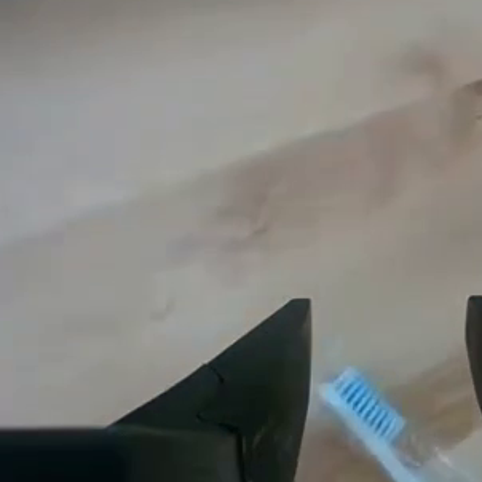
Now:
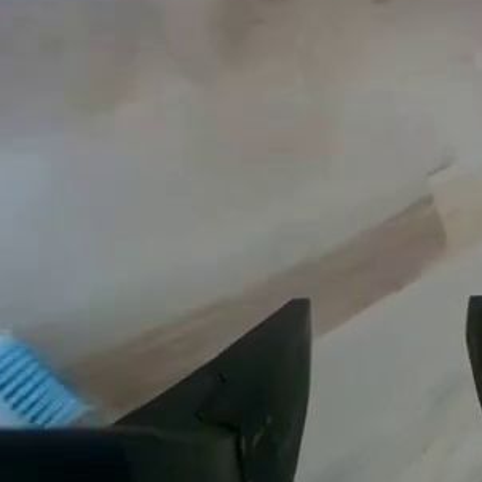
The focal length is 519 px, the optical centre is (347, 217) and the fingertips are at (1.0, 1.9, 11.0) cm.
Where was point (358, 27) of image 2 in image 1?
out of view
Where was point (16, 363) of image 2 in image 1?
[361, 387]
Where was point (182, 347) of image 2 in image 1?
[460, 377]
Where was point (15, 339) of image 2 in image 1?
[358, 369]
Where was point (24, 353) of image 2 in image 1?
[365, 380]
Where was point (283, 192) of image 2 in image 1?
out of view
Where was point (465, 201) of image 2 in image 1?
out of view
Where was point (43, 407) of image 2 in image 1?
[381, 420]
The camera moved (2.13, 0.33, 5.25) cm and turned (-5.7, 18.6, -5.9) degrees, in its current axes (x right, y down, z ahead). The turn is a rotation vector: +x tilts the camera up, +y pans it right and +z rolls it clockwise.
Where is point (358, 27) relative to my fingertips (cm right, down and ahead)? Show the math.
Match in image 1: out of view, so can't triangulate
Estimated depth: about 22.0 cm
Right of the camera = (x - centre x) * depth / focal length = (358 - 347) * 22.0 / 519 = 0.5 cm
Down from the camera = (y - centre y) * depth / focal length = (27 - 217) * 22.0 / 519 = -8.1 cm
Offset = (right, down, depth) - fingertips = (0.5, -8.1, 22.0) - (1.0, 1.9, 11.0) = (-0.5, -10.0, 11.0) cm
Would closing now pinch that exact spot? no
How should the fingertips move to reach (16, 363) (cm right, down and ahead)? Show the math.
Match in image 1: (361, 387)
Lens distortion: small
With the camera's turn undone = (361, 387) rotated by (5.7, -18.6, 5.9) degrees = (174, 330)
Shift in x = 174 - 16 = 158 px
Pixels from centre = 174 - 347 = -173 px
Depth = (focal length * move right - pixels from centre * move ahead) / shift = (519 * 2.13 - (-173) * 5.25) / 158 = (1105.47 - (-908.25)) / 158 = 2013.72 / 158 = 12.7 cm
Right of the camera = (x - centre x) * depth / focal length = (16 - 347) * 12.7 / 519 = -8.1 cm
Down from the camera = (y - centre y) * depth / focal length = (363 - 217) * 12.7 / 519 = 3.6 cm
Offset = (right, down, depth) - fingertips = (-8.1, 3.6, 12.7) - (1.0, 1.9, 11.0) = (-9.1, 1.7, 1.7) cm
Would closing now pinch that exact spot? no
